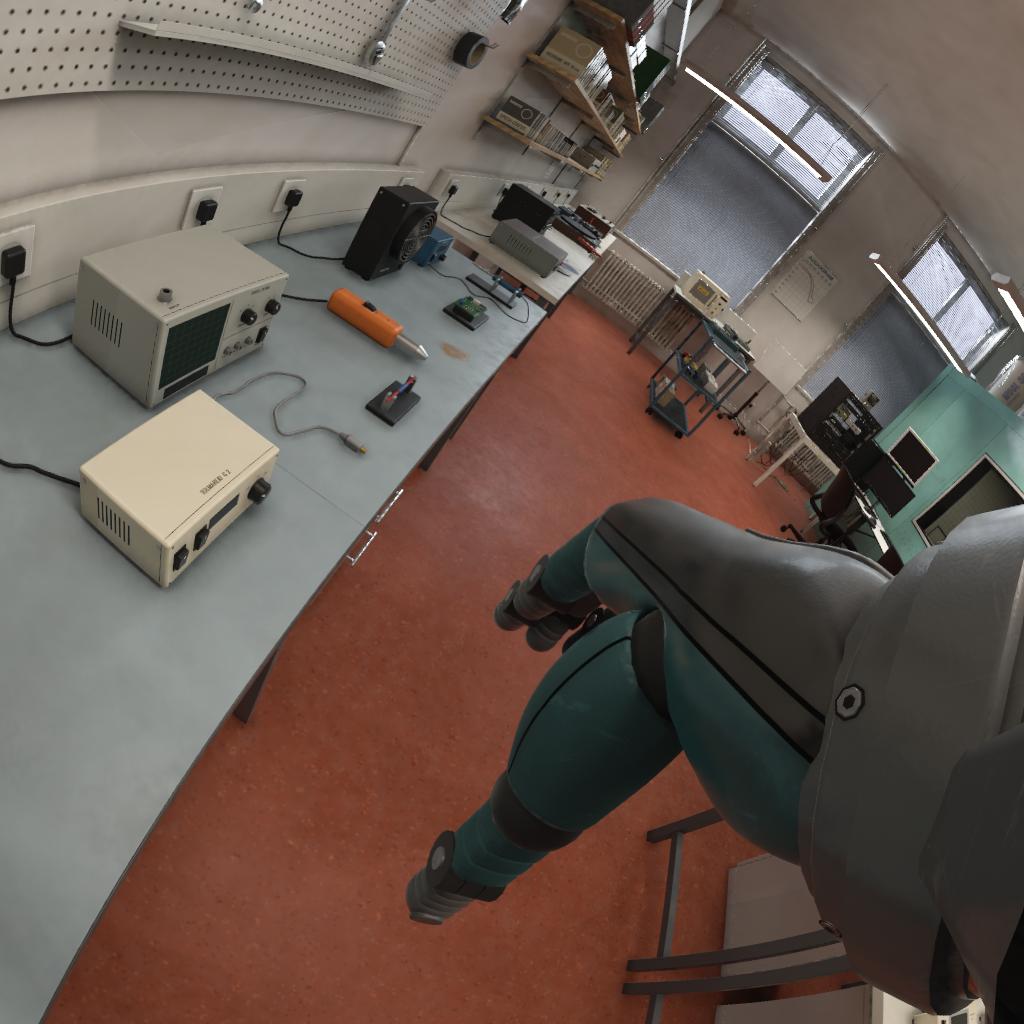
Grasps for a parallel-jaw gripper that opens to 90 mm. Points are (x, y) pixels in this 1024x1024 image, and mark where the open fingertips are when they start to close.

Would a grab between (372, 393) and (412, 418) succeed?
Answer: Yes

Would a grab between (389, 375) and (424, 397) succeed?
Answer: No

